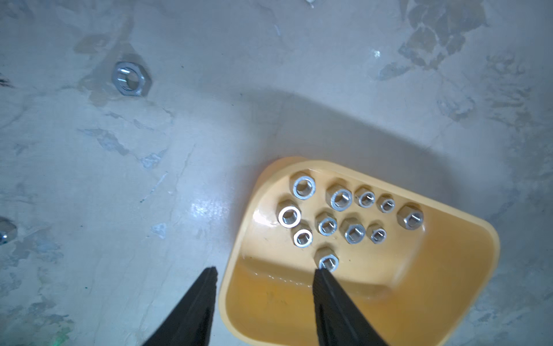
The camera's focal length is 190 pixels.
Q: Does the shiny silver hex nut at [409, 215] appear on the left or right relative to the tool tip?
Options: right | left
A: right
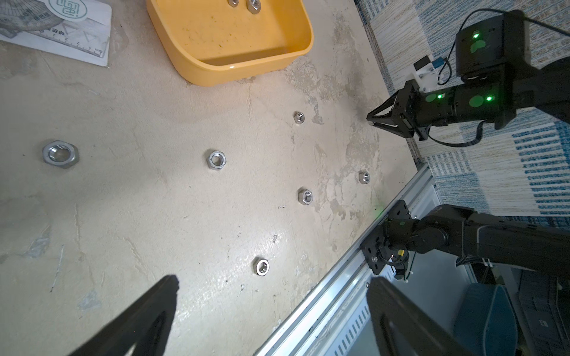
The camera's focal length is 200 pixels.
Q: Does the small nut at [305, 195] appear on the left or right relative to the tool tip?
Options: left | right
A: right
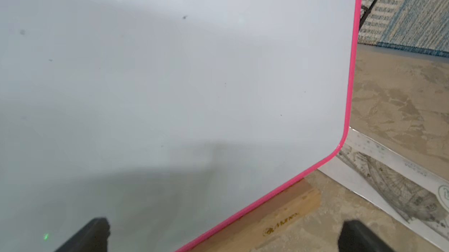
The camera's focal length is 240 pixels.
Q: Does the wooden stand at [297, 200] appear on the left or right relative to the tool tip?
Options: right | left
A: right
